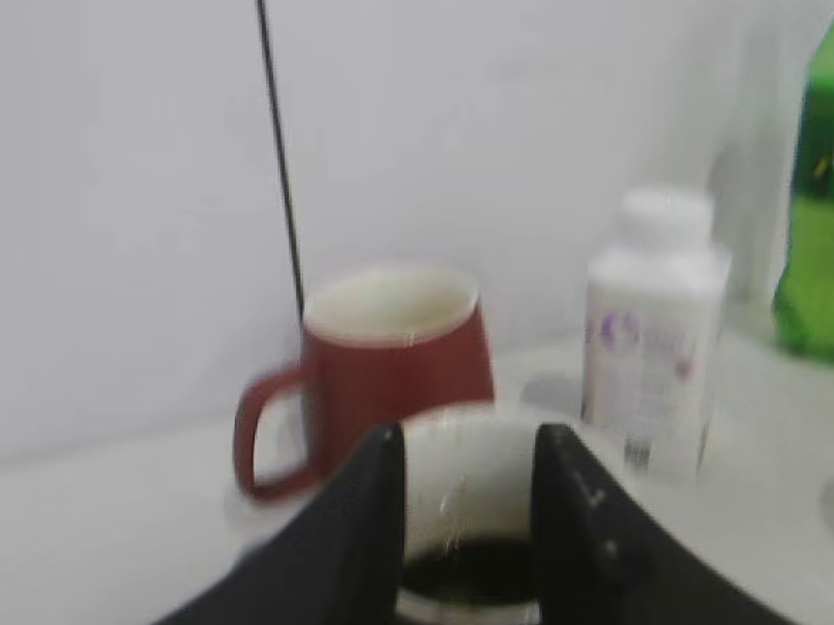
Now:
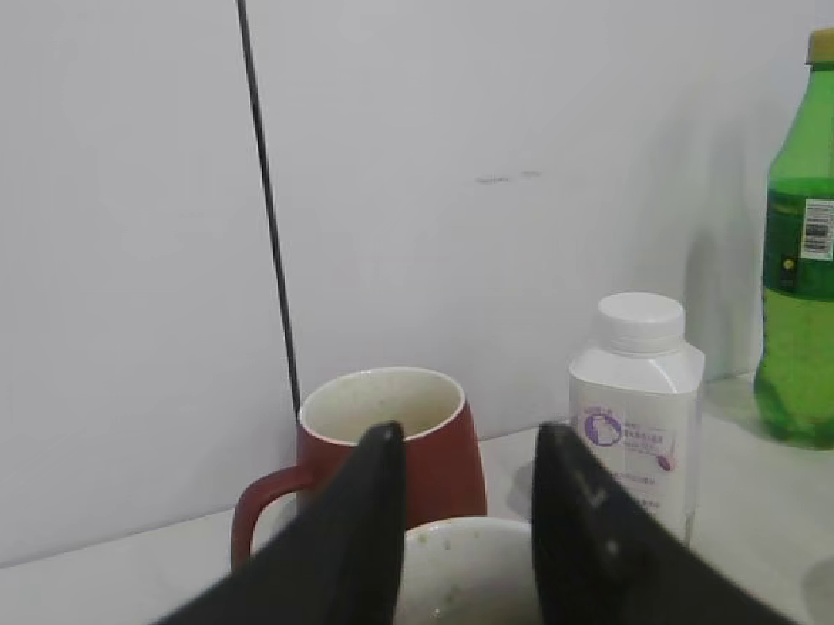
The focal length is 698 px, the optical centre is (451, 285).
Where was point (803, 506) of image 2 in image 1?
[821, 419]
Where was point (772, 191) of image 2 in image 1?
[810, 87]
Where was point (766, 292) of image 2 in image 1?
[794, 200]
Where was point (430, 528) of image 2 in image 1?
[440, 424]
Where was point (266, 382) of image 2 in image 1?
[269, 285]
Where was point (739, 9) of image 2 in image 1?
out of view
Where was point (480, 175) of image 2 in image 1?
[496, 70]
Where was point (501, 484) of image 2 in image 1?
[511, 392]
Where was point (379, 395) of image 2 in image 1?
[386, 299]
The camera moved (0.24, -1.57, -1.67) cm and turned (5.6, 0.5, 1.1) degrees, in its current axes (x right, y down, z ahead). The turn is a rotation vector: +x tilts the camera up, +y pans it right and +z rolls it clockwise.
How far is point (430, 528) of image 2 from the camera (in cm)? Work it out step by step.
Same point in image 1: (440, 424)
Lens distortion: small
With the camera's turn undone = (440, 424) rotated by (-5.6, -0.5, -1.1) degrees = (437, 497)
Shift in y = 497 − 528 = -31 px
Pixels from centre = 497 − 285 = 212 px
Depth = (focal length × move down − pixels from centre × move ahead) / shift = (698 × (-1.57) − 212 × (-1.67)) / (-31) = (-1095.86 − (-354.04)) / (-31) = -741.82 / (-31) = 23.9 cm
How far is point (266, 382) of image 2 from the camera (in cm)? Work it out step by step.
Same point in image 1: (269, 285)
Lens distortion: small
With the camera's turn undone = (269, 285) rotated by (-5.6, -0.5, -1.1) degrees = (262, 357)
Shift in y = 357 − 382 = -25 px
Pixels from centre = 357 − 285 = 72 px
Depth = (focal length × move down − pixels from centre × move ahead) / shift = (698 × (-1.57) − 72 × (-1.67)) / (-25) = (-1095.86 − (-120.24)) / (-25) = -975.62 / (-25) = 39.0 cm
